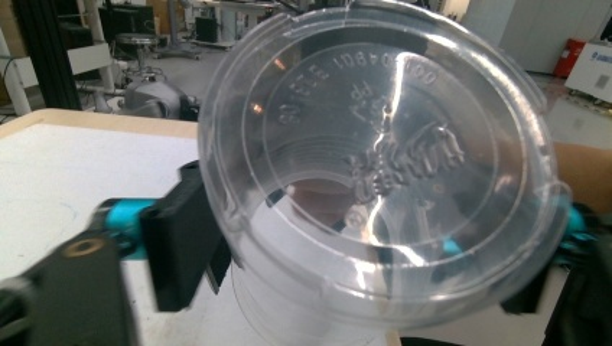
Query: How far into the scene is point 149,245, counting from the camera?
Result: roughly 79 mm
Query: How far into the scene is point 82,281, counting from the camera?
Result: roughly 61 mm
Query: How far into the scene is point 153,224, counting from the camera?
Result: roughly 77 mm
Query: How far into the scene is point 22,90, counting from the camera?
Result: roughly 1681 mm
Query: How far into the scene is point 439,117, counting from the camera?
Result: roughly 105 mm
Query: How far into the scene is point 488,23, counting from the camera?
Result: roughly 3848 mm
